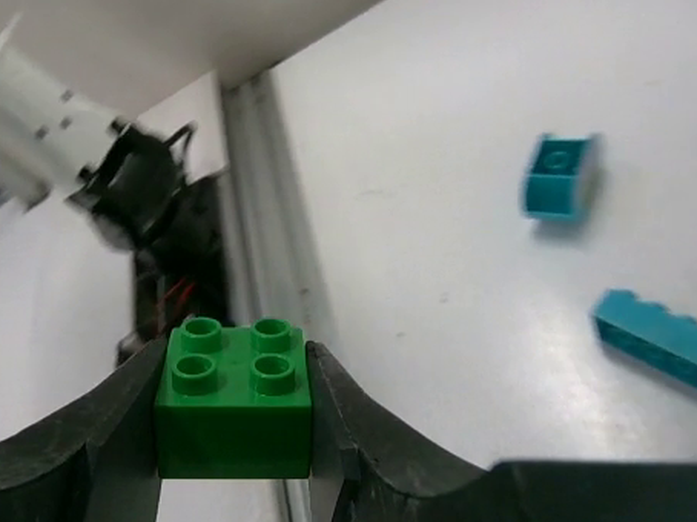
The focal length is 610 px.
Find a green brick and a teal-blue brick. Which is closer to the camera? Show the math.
Green brick: at (235, 401), depth ≈ 12.2 cm
Teal-blue brick: at (693, 352), depth ≈ 29.4 cm
Compare the depths: 12.2 < 29.4
Closer to the camera: green brick
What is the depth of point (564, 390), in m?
0.346
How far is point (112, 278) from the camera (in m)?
0.643
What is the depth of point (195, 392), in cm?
12.3
